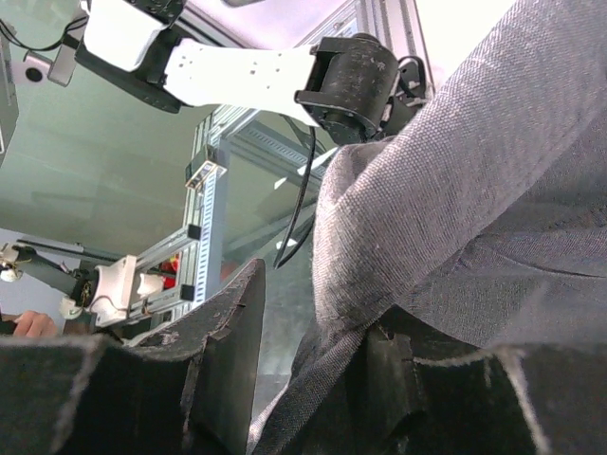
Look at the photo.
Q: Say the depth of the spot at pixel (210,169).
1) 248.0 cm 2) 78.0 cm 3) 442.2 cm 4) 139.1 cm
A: 2
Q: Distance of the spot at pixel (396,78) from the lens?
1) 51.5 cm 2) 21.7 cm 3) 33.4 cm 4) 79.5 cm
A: 3
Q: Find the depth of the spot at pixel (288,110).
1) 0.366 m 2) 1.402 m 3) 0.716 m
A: 1
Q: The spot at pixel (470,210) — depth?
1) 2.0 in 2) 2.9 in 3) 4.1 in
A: 3
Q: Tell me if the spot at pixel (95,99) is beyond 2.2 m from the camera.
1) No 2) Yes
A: 1
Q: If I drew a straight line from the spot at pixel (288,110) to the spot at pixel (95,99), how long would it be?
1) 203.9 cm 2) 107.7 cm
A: 2
